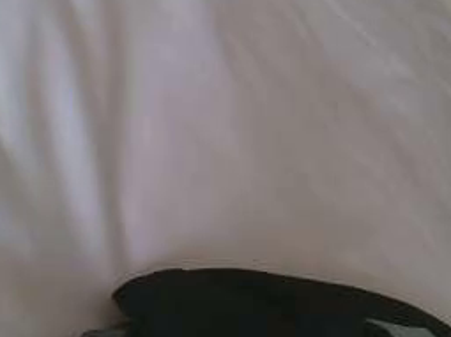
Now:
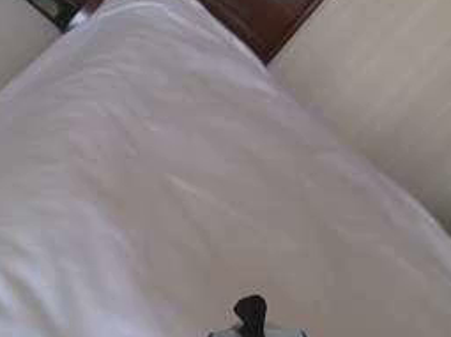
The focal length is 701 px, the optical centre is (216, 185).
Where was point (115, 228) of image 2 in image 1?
out of view
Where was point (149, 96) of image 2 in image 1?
out of view
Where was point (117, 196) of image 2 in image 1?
out of view
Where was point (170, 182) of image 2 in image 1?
out of view
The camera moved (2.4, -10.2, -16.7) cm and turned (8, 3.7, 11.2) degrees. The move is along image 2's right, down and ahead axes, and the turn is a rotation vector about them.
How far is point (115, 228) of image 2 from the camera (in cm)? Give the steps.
Match in image 1: out of view, so can't triangulate
Depth by eye: about 54.6 cm
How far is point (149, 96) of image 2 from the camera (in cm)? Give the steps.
Match in image 1: out of view, so can't triangulate
Depth by eye: about 88.3 cm
